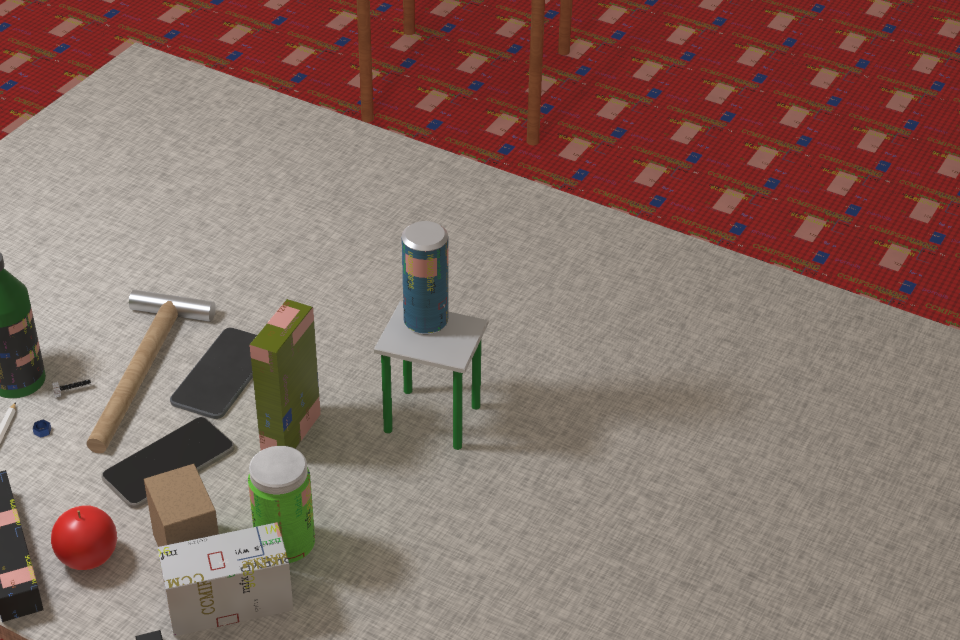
[INFO] the phone seen at [217, 376] distance from viewpoint: 2.13 meters.
[INFO] the nut seen at [41, 425] camera distance: 2.07 meters.
[INFO] nearer the camera, the box seen at [226, 578] or the hammer seen at [145, 355]: The box.
